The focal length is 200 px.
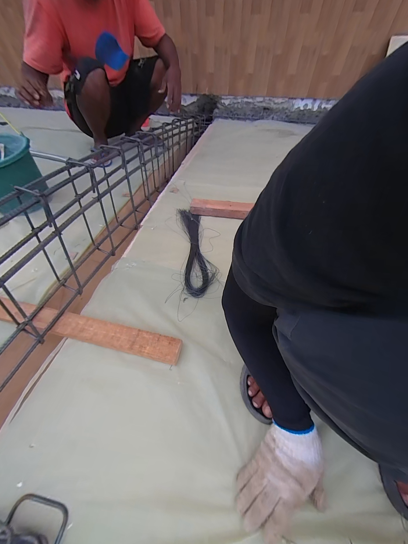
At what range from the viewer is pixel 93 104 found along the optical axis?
36.43 inches

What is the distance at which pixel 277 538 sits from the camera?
1.055 feet

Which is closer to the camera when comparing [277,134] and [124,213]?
[124,213]

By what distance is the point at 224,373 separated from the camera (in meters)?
0.50

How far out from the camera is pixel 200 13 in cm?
104.0

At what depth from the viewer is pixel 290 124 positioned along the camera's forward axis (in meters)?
1.44

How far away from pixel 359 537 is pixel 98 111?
1550 mm

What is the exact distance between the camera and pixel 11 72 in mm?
1461

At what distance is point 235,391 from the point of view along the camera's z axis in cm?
47.5

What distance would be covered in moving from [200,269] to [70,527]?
0.58 metres

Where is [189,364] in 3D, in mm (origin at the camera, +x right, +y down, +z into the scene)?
(-35, 225, 500)

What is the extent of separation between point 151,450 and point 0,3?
2343mm

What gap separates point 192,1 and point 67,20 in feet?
2.13

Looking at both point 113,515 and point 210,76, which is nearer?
point 113,515

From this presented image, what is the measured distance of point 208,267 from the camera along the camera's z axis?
2.191ft

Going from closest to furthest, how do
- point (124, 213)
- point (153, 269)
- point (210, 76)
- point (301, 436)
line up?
point (301, 436) < point (153, 269) < point (124, 213) < point (210, 76)

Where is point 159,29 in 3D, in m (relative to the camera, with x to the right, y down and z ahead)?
(-0.198, -1.085, 0.916)

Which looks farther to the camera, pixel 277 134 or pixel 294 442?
pixel 277 134

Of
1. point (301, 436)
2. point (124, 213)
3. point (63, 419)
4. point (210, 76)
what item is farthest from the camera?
point (210, 76)

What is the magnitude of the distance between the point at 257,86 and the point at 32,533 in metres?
2.06

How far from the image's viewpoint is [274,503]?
1.113 ft

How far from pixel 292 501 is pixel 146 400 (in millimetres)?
317

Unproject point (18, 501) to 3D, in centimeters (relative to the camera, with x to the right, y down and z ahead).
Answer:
(-33.1, 41.0, 36.6)
